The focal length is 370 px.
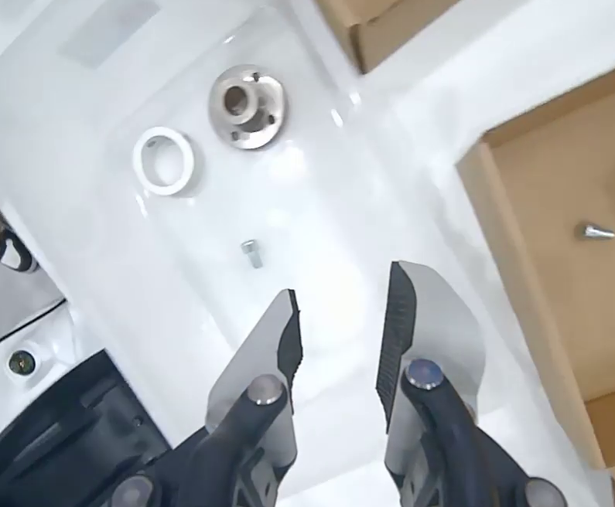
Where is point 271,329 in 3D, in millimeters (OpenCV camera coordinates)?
(-11, 23, 109)

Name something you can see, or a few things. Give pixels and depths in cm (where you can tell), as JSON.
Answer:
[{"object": "metal flange", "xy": [245, 107], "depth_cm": 27.2}, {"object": "white ring", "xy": [165, 159]}, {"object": "small bolt", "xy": [252, 253], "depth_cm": 29.8}, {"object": "small screw", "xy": [597, 230], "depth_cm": 23.1}]

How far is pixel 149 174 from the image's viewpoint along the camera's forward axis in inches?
12.07

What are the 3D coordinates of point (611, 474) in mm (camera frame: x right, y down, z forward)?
(181, 133, 192)

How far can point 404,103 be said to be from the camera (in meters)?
0.257

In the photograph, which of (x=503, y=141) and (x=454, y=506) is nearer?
(x=454, y=506)

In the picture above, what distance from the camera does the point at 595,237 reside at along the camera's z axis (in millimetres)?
235

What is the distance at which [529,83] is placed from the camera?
0.774ft

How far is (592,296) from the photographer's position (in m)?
0.240

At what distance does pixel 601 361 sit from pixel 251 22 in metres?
0.354

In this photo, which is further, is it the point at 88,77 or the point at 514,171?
the point at 88,77

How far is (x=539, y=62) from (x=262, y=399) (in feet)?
0.894

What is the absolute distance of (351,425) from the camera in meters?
0.303

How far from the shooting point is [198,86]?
29.2 centimetres

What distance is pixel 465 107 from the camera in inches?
9.77

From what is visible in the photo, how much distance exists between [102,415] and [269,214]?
59.9cm

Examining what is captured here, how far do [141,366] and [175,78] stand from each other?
0.788ft

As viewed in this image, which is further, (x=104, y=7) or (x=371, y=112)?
(x=104, y=7)
